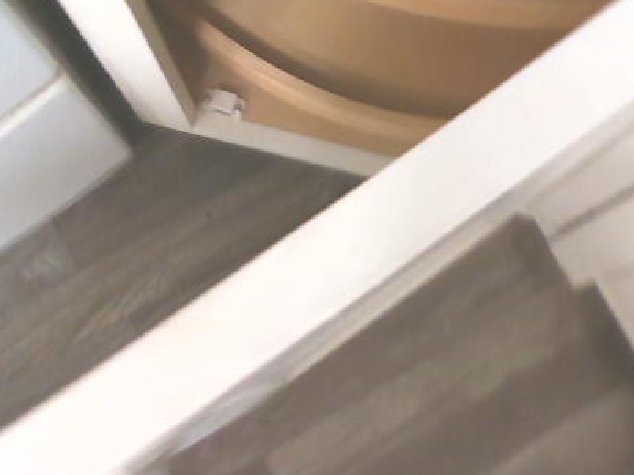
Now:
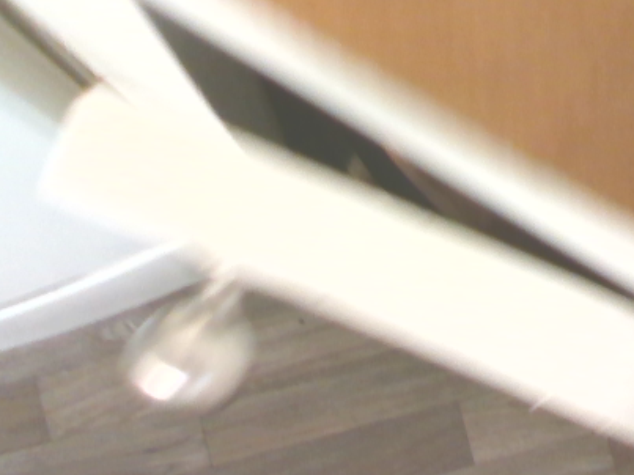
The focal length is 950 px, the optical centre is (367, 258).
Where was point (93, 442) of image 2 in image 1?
[40, 376]
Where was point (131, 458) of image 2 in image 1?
hidden
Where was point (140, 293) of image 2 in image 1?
[38, 190]
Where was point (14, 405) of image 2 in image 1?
out of view
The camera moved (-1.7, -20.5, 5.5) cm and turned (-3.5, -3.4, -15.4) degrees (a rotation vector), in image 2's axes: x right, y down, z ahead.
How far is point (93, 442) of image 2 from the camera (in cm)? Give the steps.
In image 1: (40, 376)
Lens distortion: small
Without the rotation = (40, 376) rotated by (3.5, 3.4, 15.4) degrees = (91, 235)
Parallax in y = 235 − 442 = -207 px
Pixels from centre = 235 − 258 = -23 px
Depth = (focal length × move down − pixels from centre × move ahead) / parallax = (950 × (-20.5) − (-23) × 5.5) / (-207) = (-19475 − (-126.5)) / (-207) = -19348.5 / (-207) = 93.5 cm
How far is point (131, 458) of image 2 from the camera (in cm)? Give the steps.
In image 1: hidden, so can't triangulate
Depth ≈ 94.5 cm
